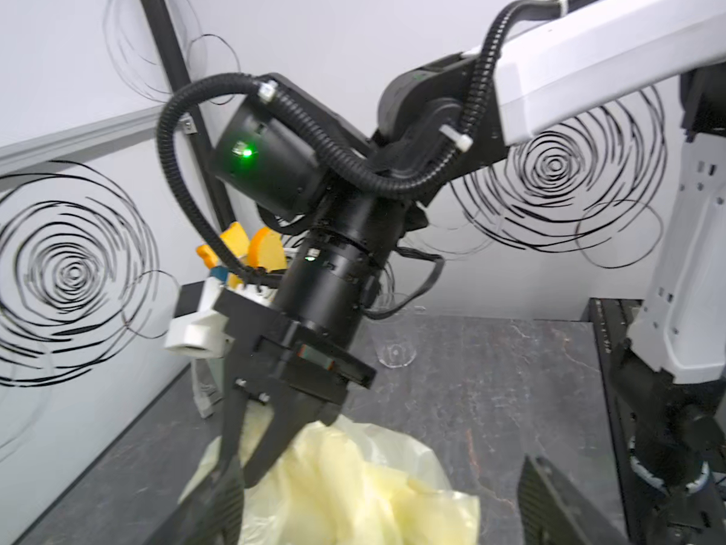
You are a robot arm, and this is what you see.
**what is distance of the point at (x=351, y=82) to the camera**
About 67.8 cm

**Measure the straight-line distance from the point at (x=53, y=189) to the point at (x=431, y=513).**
About 70.2 cm

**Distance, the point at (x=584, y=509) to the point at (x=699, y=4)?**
About 28.3 cm

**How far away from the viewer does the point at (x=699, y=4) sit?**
About 21.9 cm

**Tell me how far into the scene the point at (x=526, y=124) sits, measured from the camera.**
About 23.2 cm

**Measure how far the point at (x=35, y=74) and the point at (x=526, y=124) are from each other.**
About 69.6 cm

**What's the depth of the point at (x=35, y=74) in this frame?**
About 59.0 cm

